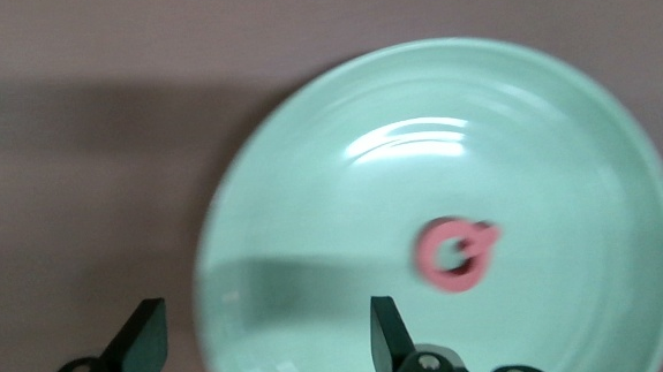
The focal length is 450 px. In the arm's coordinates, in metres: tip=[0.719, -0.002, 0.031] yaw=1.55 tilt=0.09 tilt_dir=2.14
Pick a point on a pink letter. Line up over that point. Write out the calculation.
Pink letter: pixel (453, 252)
Where the gripper would land: (266, 287)
Error right in the image ~ 0.083 m
Error up in the image ~ 0.012 m
Image right, in the arm's axes = (cos(yaw), sin(yaw)) = (cos(1.55), sin(1.55)) = (0.021, 1.000)
Image up, in the arm's axes = (-sin(yaw), cos(yaw)) = (-1.000, 0.021)
Move = error right * image right + error up * image up = 0.083 * (0.021, 1.000) + 0.012 * (-1.000, 0.021) = (-0.010, 0.083) m
Goal = tip + move = (0.719, -0.002) + (-0.010, 0.083) = (0.709, 0.081) m
Length of the move = sqrt((-0.010)**2 + 0.083**2) = 0.084 m
Lined up already (within 0.02 m)? 0.084 >= 0.02, so no
